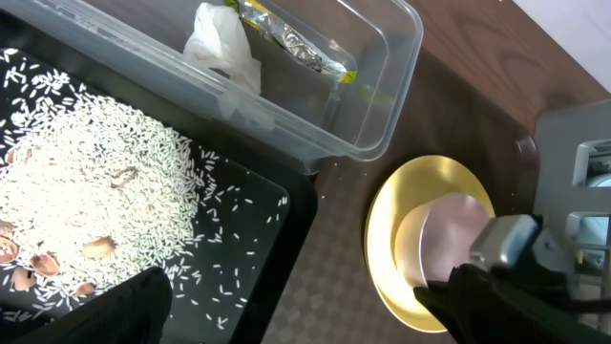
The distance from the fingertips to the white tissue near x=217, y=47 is 21.8 cm.
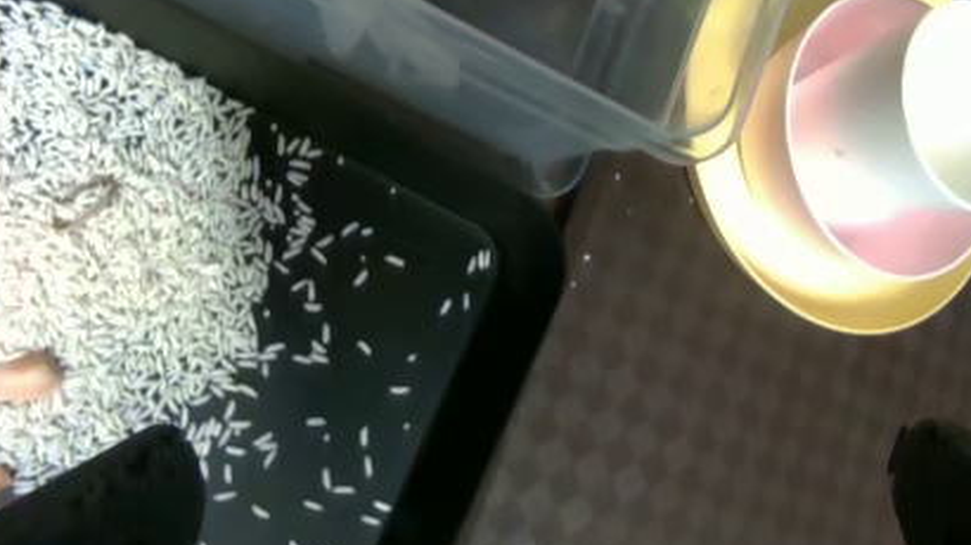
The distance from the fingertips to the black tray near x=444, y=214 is 19.4 cm.
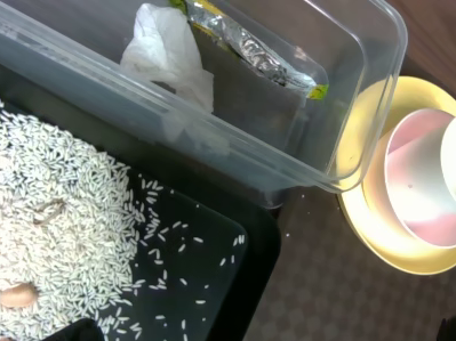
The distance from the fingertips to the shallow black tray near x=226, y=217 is 19.6 cm.
